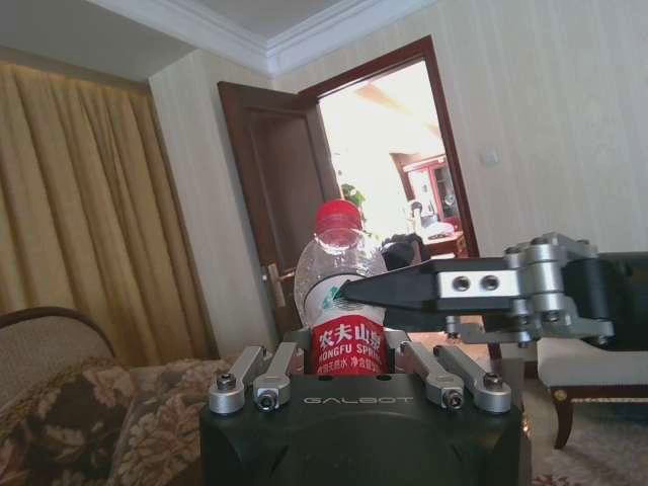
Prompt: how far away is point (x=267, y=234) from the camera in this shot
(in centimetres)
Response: approximately 219.2 cm

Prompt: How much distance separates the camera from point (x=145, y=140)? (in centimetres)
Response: approximately 275.2 cm

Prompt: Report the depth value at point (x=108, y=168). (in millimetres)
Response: approximately 2489 mm

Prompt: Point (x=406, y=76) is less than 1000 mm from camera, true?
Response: no

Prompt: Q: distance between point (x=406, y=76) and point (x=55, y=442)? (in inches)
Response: approximately 98.5 in

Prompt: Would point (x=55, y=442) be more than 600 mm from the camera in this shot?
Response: yes

